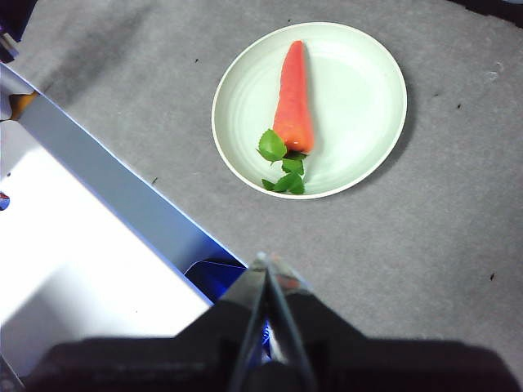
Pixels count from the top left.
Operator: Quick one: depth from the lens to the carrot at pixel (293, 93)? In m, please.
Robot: 0.373 meters.
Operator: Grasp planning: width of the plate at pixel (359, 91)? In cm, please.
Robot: 19.8 centimeters.
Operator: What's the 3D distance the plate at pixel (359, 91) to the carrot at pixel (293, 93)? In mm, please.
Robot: 74 millimeters.
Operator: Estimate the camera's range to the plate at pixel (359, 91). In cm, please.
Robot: 39.1 centimeters.
